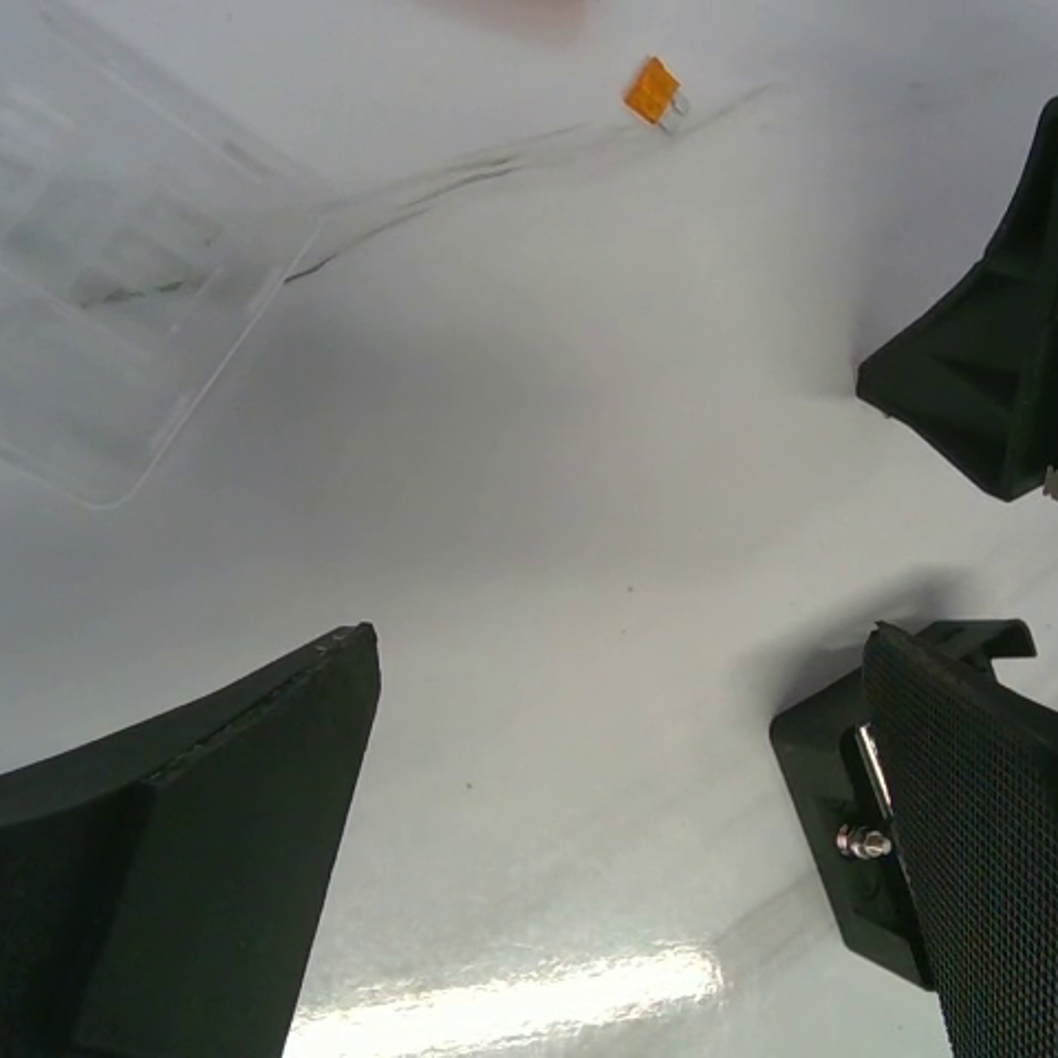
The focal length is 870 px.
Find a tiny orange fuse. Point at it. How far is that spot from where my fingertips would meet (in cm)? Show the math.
Where the fingertips would meet: pixel (582, 636), depth ~ 15.0 cm
Tiny orange fuse: pixel (655, 98), depth ~ 27.1 cm
Forward = object depth - fingertip depth = 27.1 - 15.0 = 12.1 cm
Right of the fingertips ~ 1.8 cm
Down from the fingertips ~ -15.5 cm
Total distance = sqrt(forward**2 + right**2 + down**2) = sqrt(12.1**2 + 1.8**2 + (-15.5)**2) = 19.7 cm
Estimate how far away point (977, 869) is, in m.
0.100
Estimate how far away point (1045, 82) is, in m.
0.356
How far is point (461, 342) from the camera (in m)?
0.238
